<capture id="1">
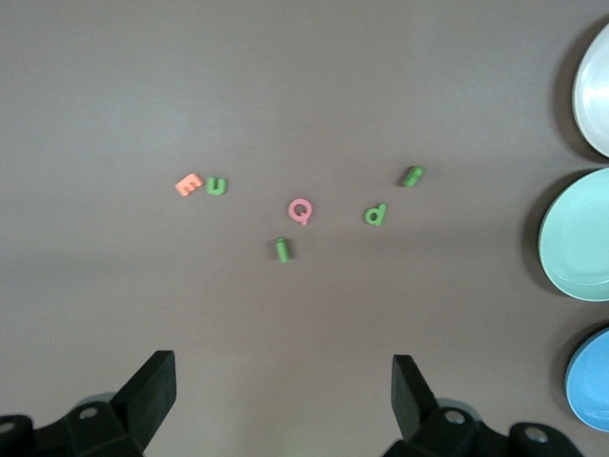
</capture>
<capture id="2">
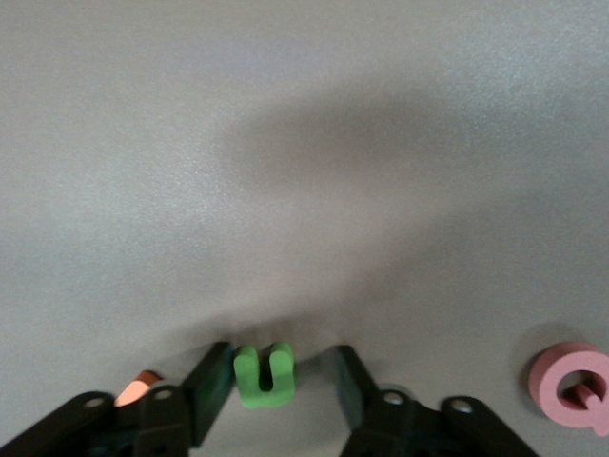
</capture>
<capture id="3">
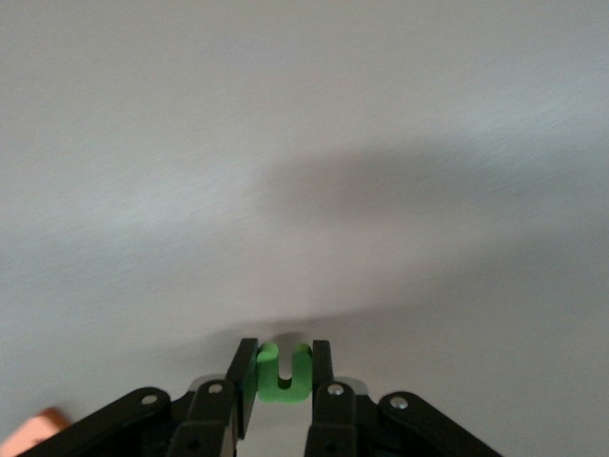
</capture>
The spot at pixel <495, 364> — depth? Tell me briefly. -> 6.8 in, roughly.
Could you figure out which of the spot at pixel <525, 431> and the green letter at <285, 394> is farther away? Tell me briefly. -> The spot at pixel <525, 431> is farther.
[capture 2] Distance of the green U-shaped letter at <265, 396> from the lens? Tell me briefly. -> Depth: 5.8 in.
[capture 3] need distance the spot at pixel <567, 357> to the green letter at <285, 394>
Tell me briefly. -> 5.2 in
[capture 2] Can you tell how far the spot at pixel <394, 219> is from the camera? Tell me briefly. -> About 5.6 in from the camera.
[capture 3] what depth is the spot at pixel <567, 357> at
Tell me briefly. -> It's about 6.7 in away.
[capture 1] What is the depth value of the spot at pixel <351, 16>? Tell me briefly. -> Looks like 18.9 in.
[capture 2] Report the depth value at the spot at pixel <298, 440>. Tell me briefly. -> Close to 6.3 in.
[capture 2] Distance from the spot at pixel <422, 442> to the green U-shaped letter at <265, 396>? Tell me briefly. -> It's about 2.6 in.
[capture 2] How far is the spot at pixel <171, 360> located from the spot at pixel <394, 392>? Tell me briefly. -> Around 3.6 in.
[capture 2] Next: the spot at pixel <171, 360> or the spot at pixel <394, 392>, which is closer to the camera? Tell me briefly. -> Pretty sure it's the spot at pixel <394, 392>.
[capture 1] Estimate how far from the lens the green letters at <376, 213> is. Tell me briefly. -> 21.2 in or so.
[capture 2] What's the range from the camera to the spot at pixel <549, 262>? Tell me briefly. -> Approximately 5.6 in.
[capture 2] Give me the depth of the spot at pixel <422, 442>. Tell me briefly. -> 4.0 in from the camera.
